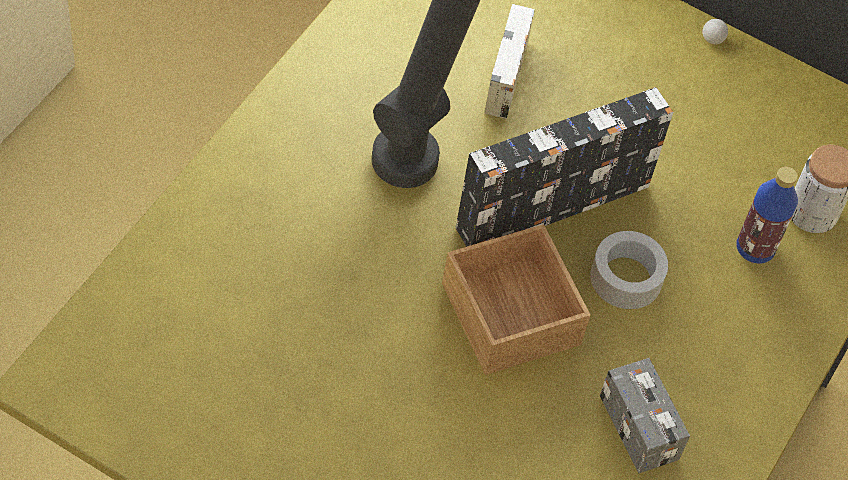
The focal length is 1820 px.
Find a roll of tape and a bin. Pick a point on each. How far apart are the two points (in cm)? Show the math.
Roll of tape: pixel (632, 250), depth ≈ 281.7 cm
Bin: pixel (515, 299), depth ≈ 277.1 cm
Gap in the image plane ≈ 19.7 cm
Depth gap = 281.7 - 277.1 = 4.6 cm
Total distance = sqrt(gap in the image plane^2 + depth gap^2) = sqrt(19.7^2 + 4.6^2) = 20.2 cm
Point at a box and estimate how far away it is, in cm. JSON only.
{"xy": [509, 61], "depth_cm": 291.8}
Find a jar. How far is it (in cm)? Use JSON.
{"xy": [822, 189], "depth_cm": 279.5}
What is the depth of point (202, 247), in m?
2.777
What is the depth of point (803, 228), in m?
2.885
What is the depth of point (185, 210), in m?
2.812
